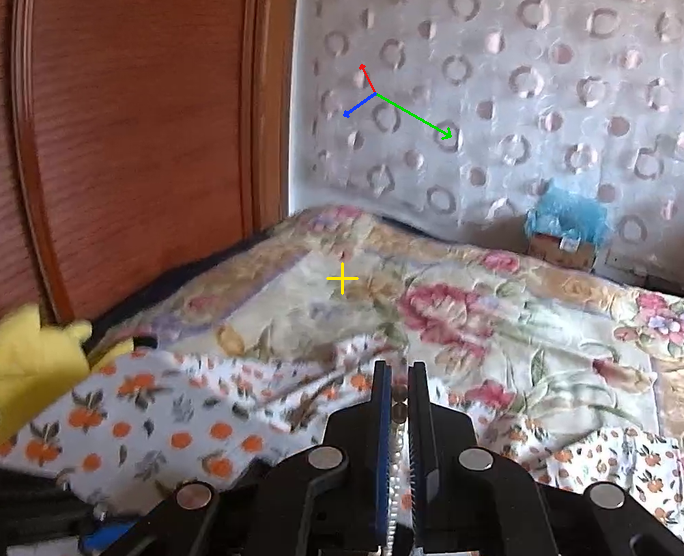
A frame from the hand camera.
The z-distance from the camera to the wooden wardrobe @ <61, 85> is 65.3 cm.
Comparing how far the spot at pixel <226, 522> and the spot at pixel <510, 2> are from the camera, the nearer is the spot at pixel <226, 522>.
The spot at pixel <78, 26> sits 62.7 cm from the camera.
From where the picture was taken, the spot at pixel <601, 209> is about 159.6 cm away.
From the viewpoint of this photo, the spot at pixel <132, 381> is 41.4 cm away.
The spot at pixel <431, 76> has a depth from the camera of 176.0 cm.
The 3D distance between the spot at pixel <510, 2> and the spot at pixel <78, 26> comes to 164.9 cm.
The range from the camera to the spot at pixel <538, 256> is 161.4 cm.
